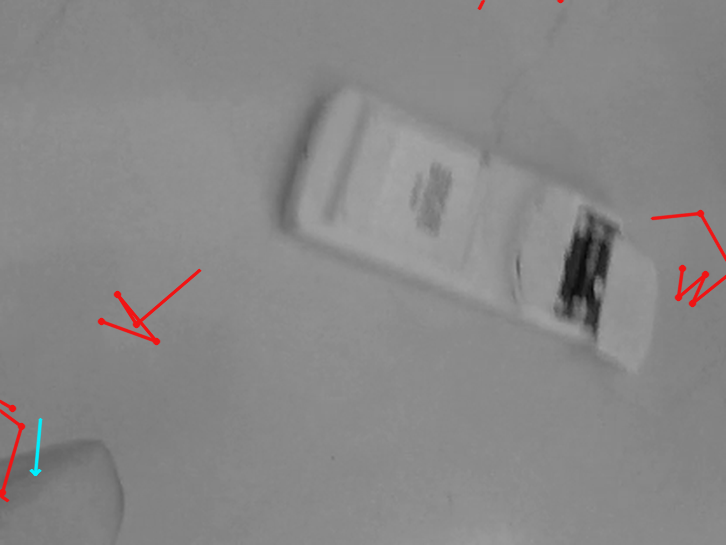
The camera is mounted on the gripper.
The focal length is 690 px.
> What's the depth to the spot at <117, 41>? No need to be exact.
approximately 22 cm
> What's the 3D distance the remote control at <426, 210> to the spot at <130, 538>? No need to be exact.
approximately 14 cm
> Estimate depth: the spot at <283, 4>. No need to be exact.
approximately 24 cm
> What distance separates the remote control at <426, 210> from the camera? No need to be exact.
approximately 24 cm
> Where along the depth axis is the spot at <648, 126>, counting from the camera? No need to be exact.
approximately 31 cm
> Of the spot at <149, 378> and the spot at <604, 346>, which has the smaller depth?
the spot at <149, 378>
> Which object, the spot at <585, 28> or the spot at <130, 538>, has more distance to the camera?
the spot at <585, 28>
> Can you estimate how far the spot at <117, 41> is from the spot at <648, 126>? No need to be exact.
approximately 23 cm
